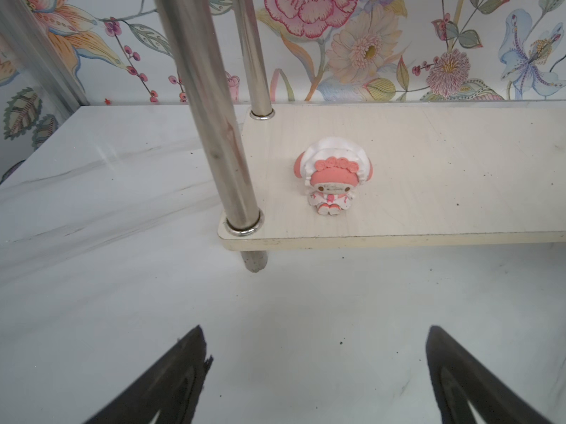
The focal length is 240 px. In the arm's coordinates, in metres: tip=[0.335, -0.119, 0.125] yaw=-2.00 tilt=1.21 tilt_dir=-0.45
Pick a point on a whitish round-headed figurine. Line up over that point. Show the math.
Whitish round-headed figurine: pixel (331, 176)
Spot straight below the gripper: (309, 387)
Gap right in the image ≈ 0.011 m
Gap up in the image ≈ 0.104 m
Image right, in the arm's axes = (cos(yaw), sin(yaw)) = (cos(-2.00), sin(-2.00)) = (-0.416, -0.909)
Image up, in the arm's axes = (-sin(yaw), cos(yaw)) = (0.909, -0.416)
Move = gap right * image right + gap up * image up = 0.011 * (-0.416, -0.909) + 0.104 * (0.909, -0.416) = (0.090, -0.053) m
Goal = tip + move = (0.335, -0.119) + (0.090, -0.053) = (0.425, -0.172) m
Length of the move = sqrt(0.090^2 + (-0.053)^2) = 0.104 m
Lined up already (within 0.02 m)? 0.104 >= 0.02, so no
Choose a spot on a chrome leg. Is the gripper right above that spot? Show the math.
Chrome leg: pixel (219, 128)
Spot straight below the gripper: (309, 387)
Gap right in the image ≈ -0.055 m
Gap up in the image ≈ 0.092 m
Image right, in the arm's axes = (cos(yaw), sin(yaw)) = (cos(-2.00), sin(-2.00)) = (-0.416, -0.909)
Image up, in the arm's axes = (-sin(yaw), cos(yaw)) = (0.909, -0.416)
Move = gap right * image right + gap up * image up = -0.055 * (-0.416, -0.909) + 0.092 * (0.909, -0.416) = (0.107, 0.012) m
Goal = tip + move = (0.335, -0.119) + (0.107, 0.012) = (0.442, -0.107) m
Length of the move = sqrt(0.107^2 + 0.012^2) = 0.108 m
Lined up (within 0.02 m)? 0.108 >= 0.02, so no
